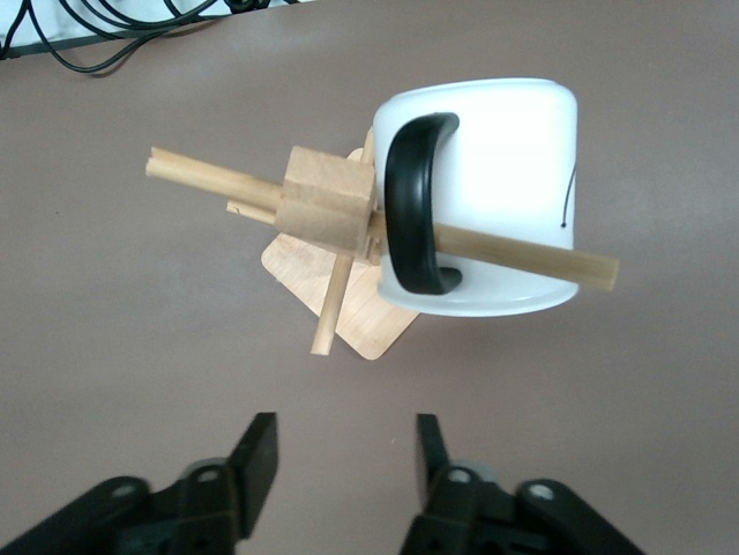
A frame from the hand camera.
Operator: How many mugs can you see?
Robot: One mug
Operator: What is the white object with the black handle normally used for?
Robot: Holding drinks
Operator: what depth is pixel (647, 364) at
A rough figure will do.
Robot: 463 mm
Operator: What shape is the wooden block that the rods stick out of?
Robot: Roughly a cube
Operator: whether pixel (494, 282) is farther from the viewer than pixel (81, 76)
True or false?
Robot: false
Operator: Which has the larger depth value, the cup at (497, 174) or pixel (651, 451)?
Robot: pixel (651, 451)
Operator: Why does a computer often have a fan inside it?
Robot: The fan moves air past hot parts to keep them from overheating.
